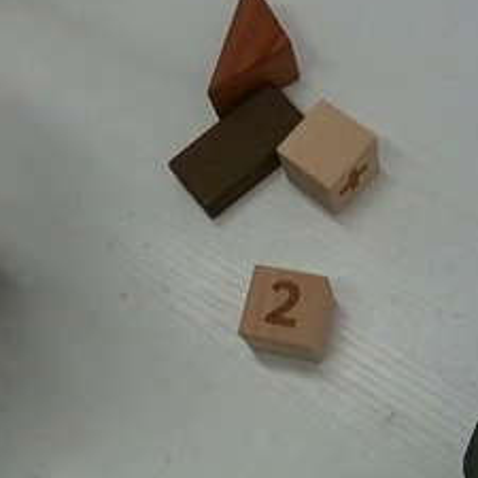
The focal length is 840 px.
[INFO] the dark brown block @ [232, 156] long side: 5.9 cm
